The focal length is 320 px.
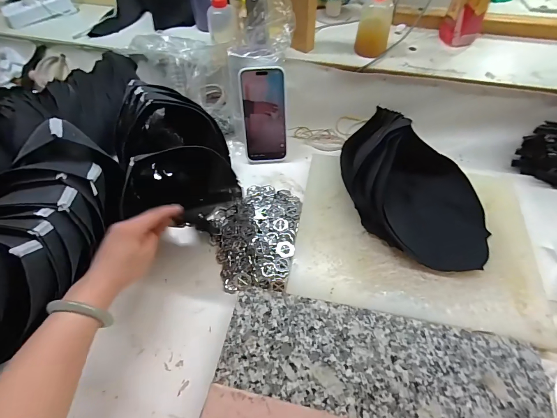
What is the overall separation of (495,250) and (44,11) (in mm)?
1137

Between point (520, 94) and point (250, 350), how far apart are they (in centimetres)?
64.5

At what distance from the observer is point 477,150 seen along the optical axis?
64.0 centimetres

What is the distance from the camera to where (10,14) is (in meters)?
0.79

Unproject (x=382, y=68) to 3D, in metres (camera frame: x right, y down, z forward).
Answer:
(0.205, -0.278, 0.628)

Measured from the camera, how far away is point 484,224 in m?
0.49

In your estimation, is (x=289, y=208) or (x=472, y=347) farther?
(x=289, y=208)

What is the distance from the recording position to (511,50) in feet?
2.16

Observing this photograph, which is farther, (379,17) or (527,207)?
(379,17)

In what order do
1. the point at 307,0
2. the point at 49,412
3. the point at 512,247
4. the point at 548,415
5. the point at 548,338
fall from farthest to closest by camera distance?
the point at 307,0 → the point at 512,247 → the point at 548,338 → the point at 548,415 → the point at 49,412

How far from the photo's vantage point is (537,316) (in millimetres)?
413

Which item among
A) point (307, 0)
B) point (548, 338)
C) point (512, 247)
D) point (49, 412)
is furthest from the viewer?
point (307, 0)

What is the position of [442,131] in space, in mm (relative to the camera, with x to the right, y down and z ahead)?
(335, -159, 651)

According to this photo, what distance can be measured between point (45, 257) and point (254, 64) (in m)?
0.43

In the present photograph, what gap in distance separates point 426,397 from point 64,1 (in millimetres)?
1149

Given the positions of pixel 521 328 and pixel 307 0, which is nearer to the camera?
pixel 521 328

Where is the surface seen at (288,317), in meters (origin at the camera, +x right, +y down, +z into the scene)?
(0.013, 0.143, 0.419)

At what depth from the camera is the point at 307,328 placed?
0.41 m

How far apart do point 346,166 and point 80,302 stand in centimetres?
42.1

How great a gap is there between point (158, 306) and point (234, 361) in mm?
144

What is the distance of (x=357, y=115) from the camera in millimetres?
688

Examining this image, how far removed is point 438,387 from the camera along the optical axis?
0.37 m

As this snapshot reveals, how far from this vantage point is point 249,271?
0.47 m
